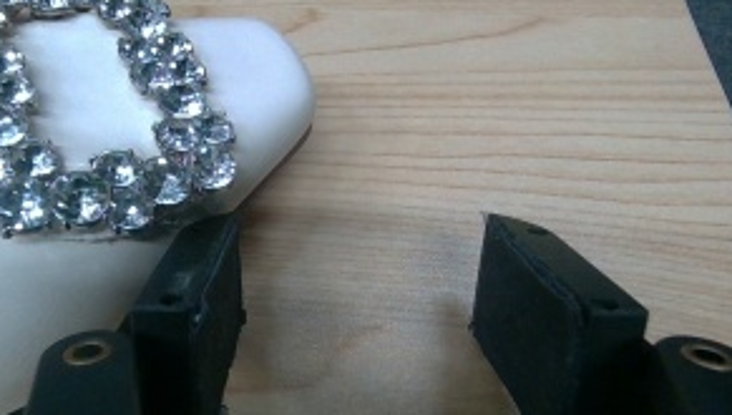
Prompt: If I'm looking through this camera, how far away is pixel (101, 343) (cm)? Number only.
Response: 6.2

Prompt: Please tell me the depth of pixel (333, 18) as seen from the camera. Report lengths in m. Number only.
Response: 0.163

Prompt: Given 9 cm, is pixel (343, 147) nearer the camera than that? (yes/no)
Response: No

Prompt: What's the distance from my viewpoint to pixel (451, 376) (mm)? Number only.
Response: 109

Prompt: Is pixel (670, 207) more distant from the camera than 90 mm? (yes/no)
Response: Yes

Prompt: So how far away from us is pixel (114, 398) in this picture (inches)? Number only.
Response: 2.1

